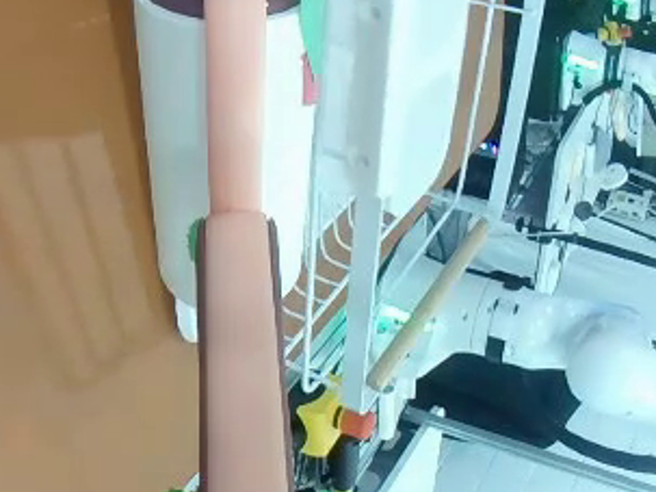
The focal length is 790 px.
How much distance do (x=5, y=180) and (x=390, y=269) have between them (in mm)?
804

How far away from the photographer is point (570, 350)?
1.017 m

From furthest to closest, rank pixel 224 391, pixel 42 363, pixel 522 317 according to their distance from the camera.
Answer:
pixel 522 317, pixel 42 363, pixel 224 391

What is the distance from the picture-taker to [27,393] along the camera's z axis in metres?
0.410

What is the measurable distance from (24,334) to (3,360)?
0.063ft

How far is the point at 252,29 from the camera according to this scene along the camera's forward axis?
0.608ft

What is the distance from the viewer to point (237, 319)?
0.152m

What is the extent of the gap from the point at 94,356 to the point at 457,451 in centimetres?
345.4

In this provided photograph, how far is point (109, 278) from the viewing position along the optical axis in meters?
0.455

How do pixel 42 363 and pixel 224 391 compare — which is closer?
pixel 224 391

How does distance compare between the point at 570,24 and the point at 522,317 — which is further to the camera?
the point at 570,24

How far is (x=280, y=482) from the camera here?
0.133 m

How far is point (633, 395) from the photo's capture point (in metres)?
0.955

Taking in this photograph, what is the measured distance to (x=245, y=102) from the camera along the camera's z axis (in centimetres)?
18.0

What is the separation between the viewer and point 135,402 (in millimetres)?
506

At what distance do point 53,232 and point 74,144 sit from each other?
49 millimetres

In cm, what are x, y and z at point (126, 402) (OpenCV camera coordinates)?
(-13.2, 10.2, 49.7)

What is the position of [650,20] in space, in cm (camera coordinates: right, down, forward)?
(114.6, -80.7, 255.1)

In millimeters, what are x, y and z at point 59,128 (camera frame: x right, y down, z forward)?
(-138, -63, 390)

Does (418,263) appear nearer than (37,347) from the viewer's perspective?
No

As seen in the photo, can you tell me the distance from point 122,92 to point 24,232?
10.0 centimetres

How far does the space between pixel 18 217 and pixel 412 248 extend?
2.715 feet

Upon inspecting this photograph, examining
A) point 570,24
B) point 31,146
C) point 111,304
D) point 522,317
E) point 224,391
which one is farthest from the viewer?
point 570,24
